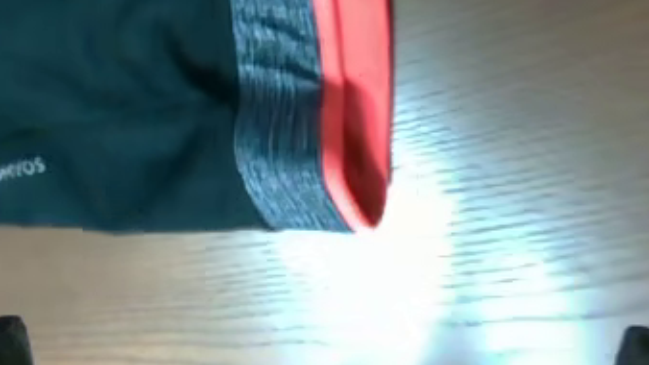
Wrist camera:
**Question:** I'm trying to figure out how much farther back the spot at x=202, y=258 is than the waistband @ x=312, y=12. Any idea? [m]
**Answer:** about 0.078 m

**Question:** I'm trying to figure out how much farther back the spot at x=219, y=225 is than the spot at x=559, y=54. Any idea? [m]
**Answer:** about 0.070 m

**Question:** I'm trying to figure out how much farther back the spot at x=288, y=97 is than the spot at x=640, y=10. Any idea? [m]
**Answer:** about 0.042 m

